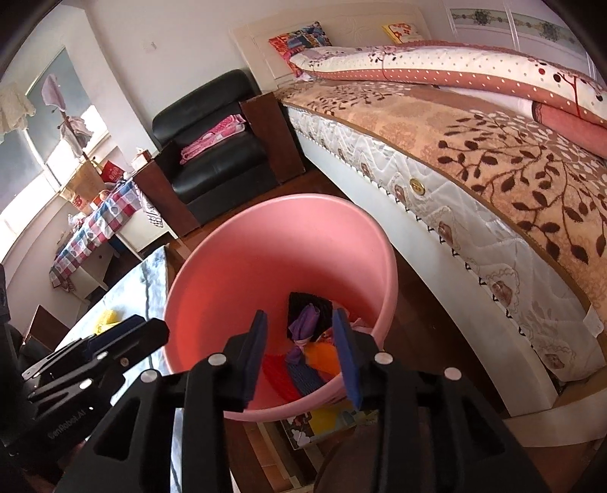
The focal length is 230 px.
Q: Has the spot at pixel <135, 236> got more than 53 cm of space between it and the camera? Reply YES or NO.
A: YES.
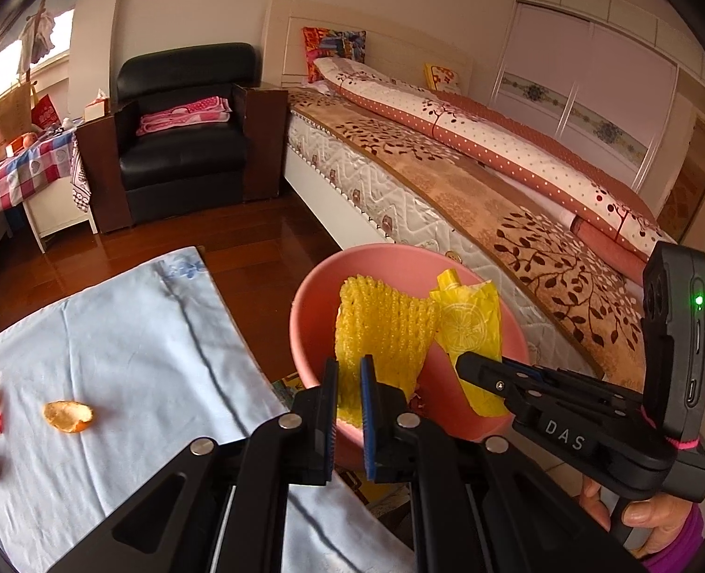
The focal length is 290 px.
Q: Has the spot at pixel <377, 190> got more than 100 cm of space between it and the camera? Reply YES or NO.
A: NO.
